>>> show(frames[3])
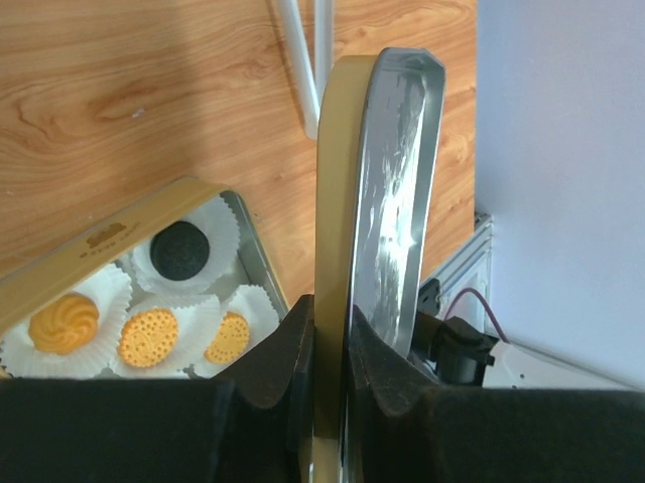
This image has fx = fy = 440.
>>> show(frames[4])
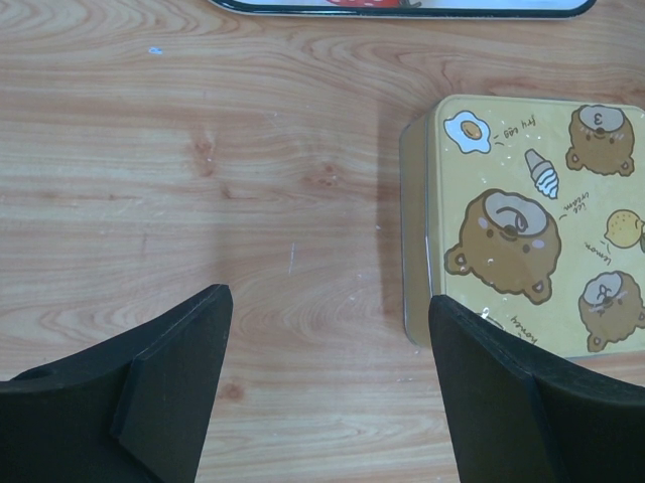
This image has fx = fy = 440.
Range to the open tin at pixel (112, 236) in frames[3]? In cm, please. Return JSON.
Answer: {"estimate_cm": 28.6}
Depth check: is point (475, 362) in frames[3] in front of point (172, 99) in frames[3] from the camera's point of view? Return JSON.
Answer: {"estimate": false}
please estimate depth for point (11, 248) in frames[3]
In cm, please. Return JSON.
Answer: {"estimate_cm": 27.2}
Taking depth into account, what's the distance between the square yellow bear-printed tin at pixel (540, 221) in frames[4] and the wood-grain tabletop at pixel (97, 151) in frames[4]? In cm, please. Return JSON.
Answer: {"estimate_cm": 30.8}
